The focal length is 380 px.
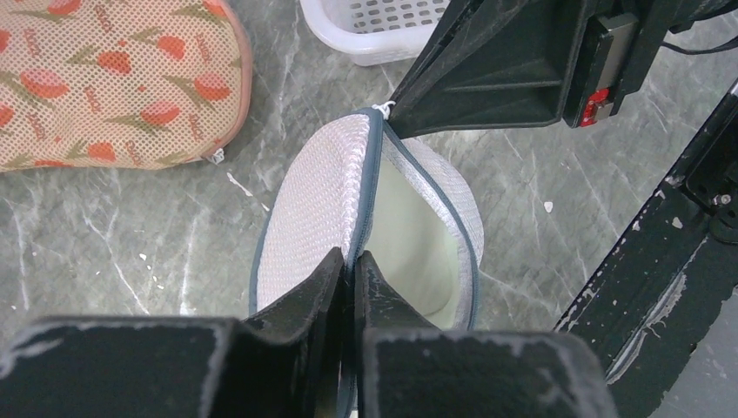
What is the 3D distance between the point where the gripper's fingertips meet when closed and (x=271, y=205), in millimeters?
205

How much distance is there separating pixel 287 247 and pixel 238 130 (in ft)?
0.54

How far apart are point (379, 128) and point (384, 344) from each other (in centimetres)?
14.3

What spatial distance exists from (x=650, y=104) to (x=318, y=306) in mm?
429

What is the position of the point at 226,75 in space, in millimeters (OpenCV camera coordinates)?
(-114, -110, 302)

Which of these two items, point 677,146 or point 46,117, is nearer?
point 46,117

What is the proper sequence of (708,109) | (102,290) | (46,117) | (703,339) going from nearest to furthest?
(46,117), (102,290), (703,339), (708,109)

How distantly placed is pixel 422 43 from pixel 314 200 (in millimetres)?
141

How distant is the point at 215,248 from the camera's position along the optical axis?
0.33 m

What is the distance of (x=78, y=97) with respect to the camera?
29.1cm

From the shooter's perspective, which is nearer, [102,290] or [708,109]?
[102,290]

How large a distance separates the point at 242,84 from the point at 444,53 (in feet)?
0.69

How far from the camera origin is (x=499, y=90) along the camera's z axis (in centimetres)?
16.8

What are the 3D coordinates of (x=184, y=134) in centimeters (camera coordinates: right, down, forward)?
(-14.7, -6.1, 29.8)

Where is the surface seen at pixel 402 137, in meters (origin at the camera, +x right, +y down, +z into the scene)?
(0.017, -0.036, 0.185)

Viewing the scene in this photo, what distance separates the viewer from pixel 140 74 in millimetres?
300

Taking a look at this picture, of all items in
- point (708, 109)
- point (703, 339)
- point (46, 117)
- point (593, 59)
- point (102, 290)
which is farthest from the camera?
point (708, 109)

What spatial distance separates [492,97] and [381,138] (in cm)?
5.5

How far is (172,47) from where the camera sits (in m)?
0.30

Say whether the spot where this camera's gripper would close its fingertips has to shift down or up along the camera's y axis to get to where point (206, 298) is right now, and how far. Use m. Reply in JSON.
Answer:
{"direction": "down", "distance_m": 0.058}

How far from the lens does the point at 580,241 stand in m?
0.35

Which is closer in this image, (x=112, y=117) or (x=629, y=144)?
(x=112, y=117)

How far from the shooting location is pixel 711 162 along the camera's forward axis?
1.180 feet

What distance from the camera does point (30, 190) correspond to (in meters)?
0.32

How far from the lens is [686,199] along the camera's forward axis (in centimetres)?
36.3

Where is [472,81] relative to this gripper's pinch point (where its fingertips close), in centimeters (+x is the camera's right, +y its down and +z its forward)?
(5.1, -7.4, 1.3)

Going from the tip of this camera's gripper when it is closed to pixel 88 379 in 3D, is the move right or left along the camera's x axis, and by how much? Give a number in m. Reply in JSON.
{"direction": "left", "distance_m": 0.017}
